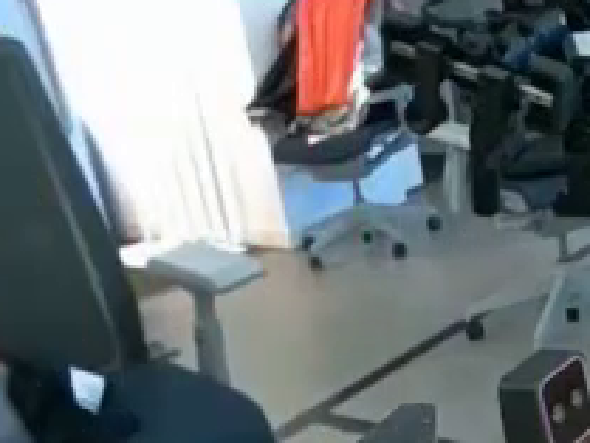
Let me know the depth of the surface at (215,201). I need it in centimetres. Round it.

about 453 centimetres

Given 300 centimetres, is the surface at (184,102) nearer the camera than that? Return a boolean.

false

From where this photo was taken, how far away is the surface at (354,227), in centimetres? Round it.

about 451 centimetres

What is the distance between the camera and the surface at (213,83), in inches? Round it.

about 173 inches

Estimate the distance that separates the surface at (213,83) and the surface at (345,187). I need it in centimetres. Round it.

about 76 centimetres

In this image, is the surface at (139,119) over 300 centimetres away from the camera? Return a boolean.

true

